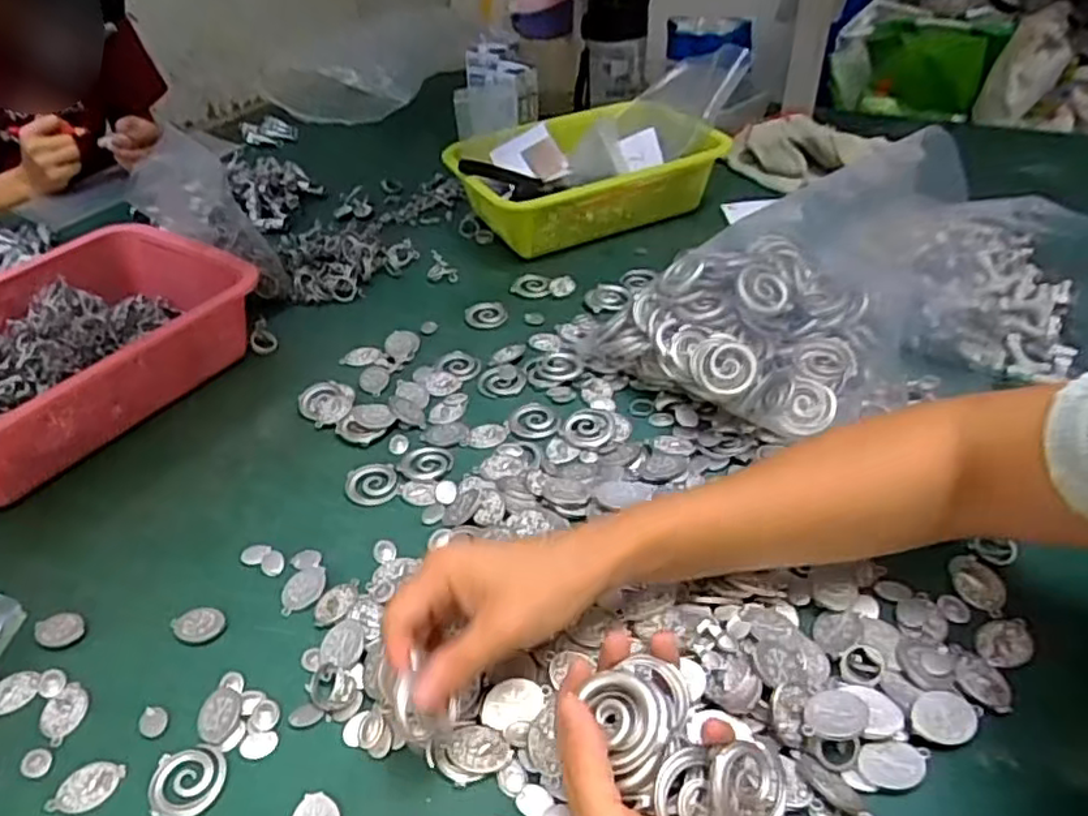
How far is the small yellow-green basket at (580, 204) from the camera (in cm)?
81.2
